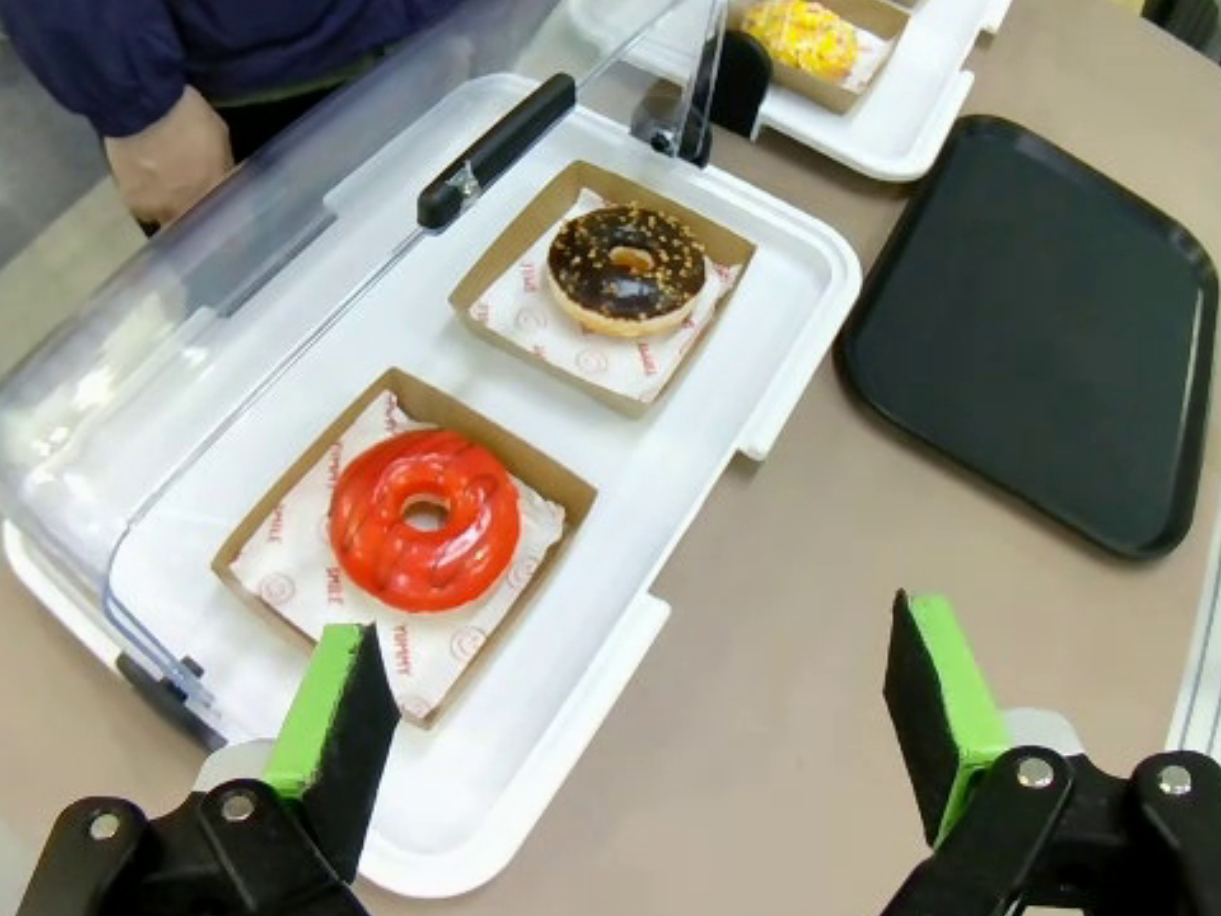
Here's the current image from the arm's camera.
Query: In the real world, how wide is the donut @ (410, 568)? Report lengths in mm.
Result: 89
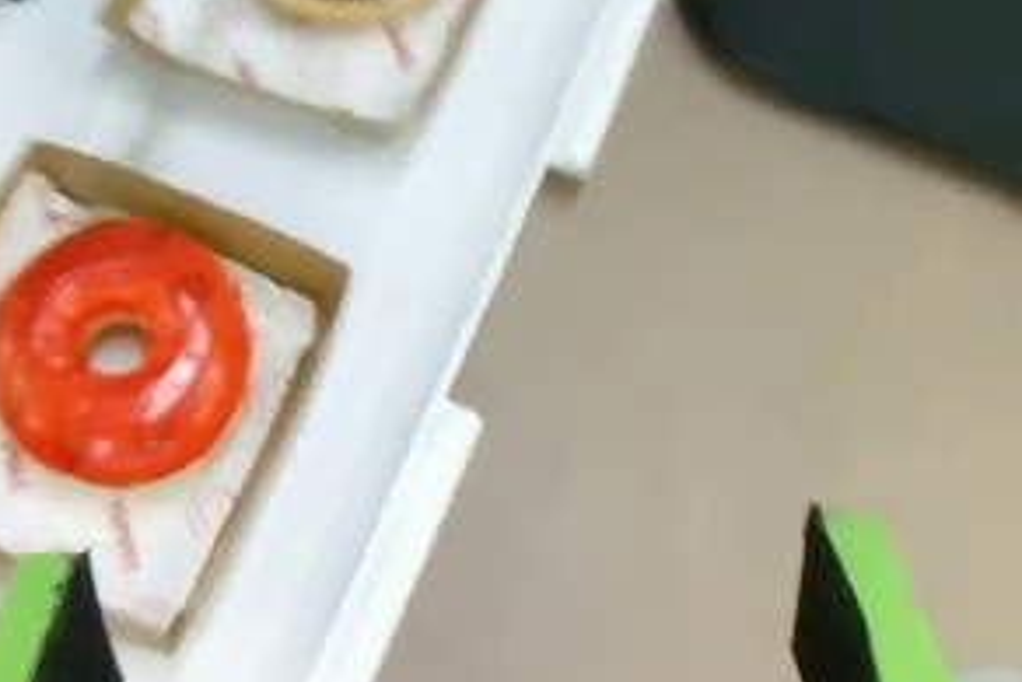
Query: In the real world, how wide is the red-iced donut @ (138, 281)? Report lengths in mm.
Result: 90
